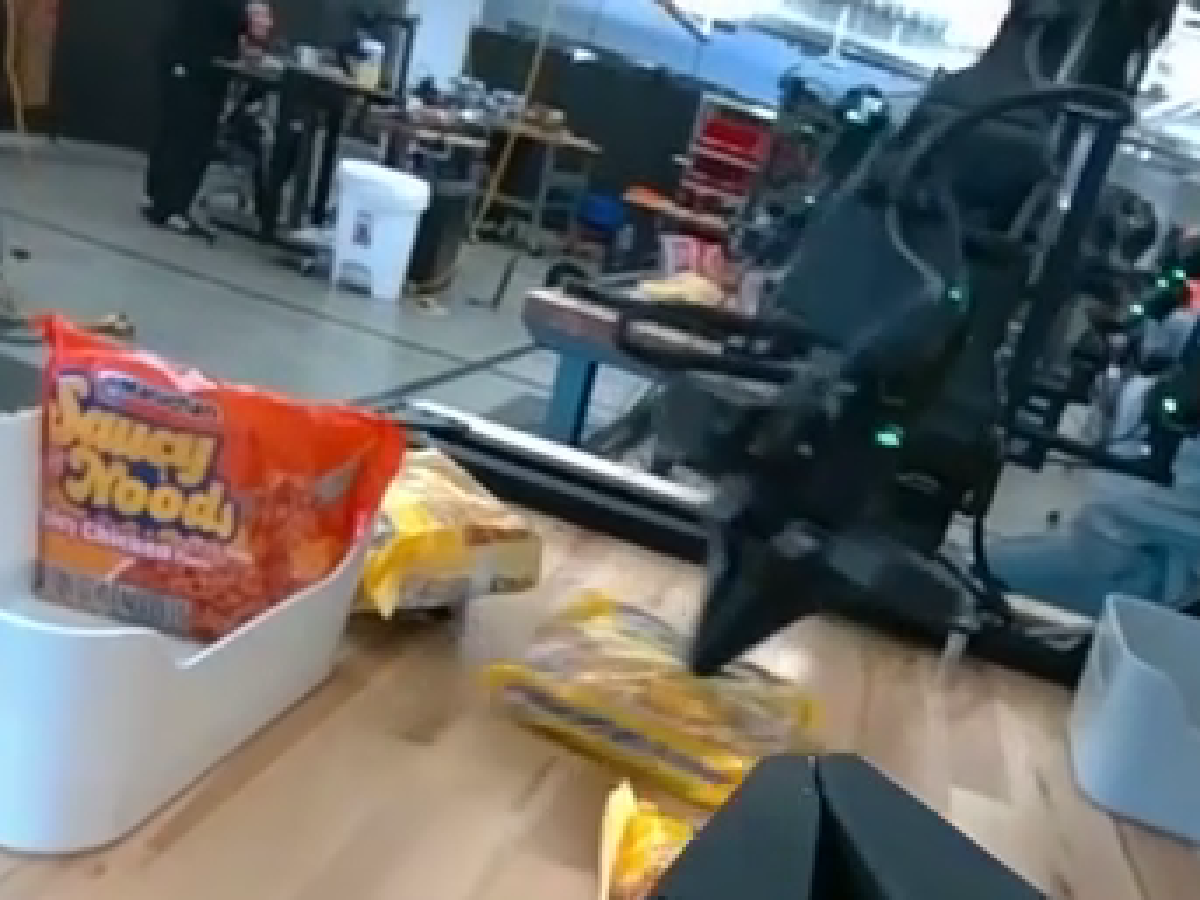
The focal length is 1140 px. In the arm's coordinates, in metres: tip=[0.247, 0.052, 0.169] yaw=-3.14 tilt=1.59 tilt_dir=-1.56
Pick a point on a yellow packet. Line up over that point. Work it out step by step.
Yellow packet: pixel (453, 555)
Going straight down, the gripper lands: below the image
Gap right in the image ≈ -0.106 m
Gap up in the image ≈ 0.401 m
Image right, in the arm's axes = (cos(yaw), sin(yaw)) = (cos(-3.14), sin(-3.14)) = (-1.000, -0.002)
Image up, in the arm's axes = (-sin(yaw), cos(yaw)) = (0.002, -1.000)
Move = gap right × image right + gap up × image up = -0.106 × (-1.000, -0.002) + 0.401 × (0.002, -1.000) = (0.107, -0.401) m
New position = tip + move = (0.247, 0.052) + (0.107, -0.401) = (0.354, -0.349) m
Length of the move = √(0.107² + (-0.401)²) = 0.415 m
Lined up before moving (within 0.02 m)? 0.415 ≥ 0.02, so no
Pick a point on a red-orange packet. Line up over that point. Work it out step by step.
Red-orange packet: pixel (211, 481)
Going straight down, the gripper lands: below the image
Gap right in the image ≈ -0.193 m
Gap up in the image ≈ 0.336 m
Image right, in the arm's axes = (cos(yaw), sin(yaw)) = (cos(-3.14), sin(-3.14)) = (-1.000, -0.002)
Image up, in the arm's axes = (-sin(yaw), cos(yaw)) = (0.002, -1.000)
Move = gap right × image right + gap up × image up = -0.193 × (-1.000, -0.002) + 0.336 × (0.002, -1.000) = (0.194, -0.336) m
New position = tip + move = (0.247, 0.052) + (0.194, -0.336) = (0.441, -0.284) m
Length of the move = √(0.194² + (-0.336)²) = 0.388 m
Lined up before moving (within 0.02 m)? 0.388 ≥ 0.02, so no
